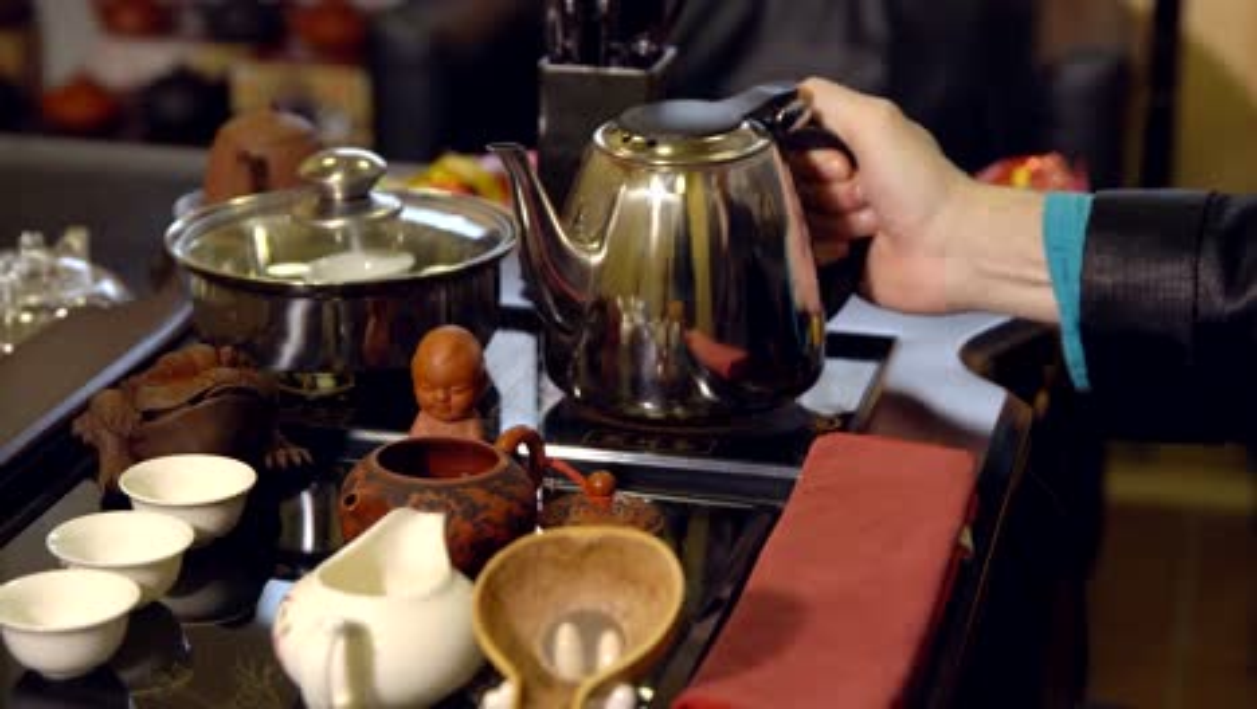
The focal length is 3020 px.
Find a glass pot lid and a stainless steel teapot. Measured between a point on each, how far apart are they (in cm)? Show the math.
Glass pot lid: pixel (339, 232), depth ≈ 160.0 cm
Stainless steel teapot: pixel (678, 261), depth ≈ 151.5 cm
Offset in the image plane ≈ 17.9 cm
Depth offset = 160.0 − 151.5 = 8.5 cm
Straight-line distance = √(offset in the image plane² + depth offset²) = √(17.9² + 8.5²) = 19.8 cm
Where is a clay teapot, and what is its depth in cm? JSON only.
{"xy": [452, 490], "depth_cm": 136.1}
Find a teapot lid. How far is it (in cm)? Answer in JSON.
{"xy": [702, 127], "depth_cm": 152.0}
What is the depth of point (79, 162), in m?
2.124
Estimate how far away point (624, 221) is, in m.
1.520
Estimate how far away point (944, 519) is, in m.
1.405
